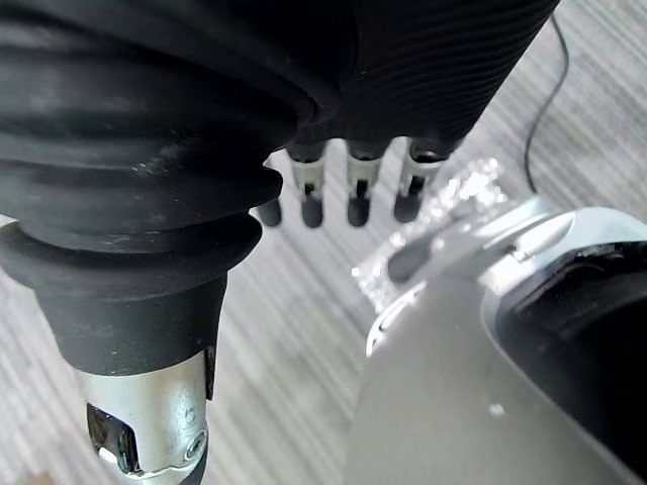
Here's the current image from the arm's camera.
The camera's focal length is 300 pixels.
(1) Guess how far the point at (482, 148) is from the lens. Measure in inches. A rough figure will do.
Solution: It's roughly 22 inches from the lens.
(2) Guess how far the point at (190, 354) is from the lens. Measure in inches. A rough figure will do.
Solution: It's roughly 3 inches from the lens.
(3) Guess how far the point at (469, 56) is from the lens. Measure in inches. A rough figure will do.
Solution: It's roughly 3 inches from the lens.
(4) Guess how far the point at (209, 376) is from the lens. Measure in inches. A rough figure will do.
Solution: It's roughly 4 inches from the lens.
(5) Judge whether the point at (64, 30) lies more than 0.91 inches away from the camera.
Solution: Yes.
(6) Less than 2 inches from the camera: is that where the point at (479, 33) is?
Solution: No.
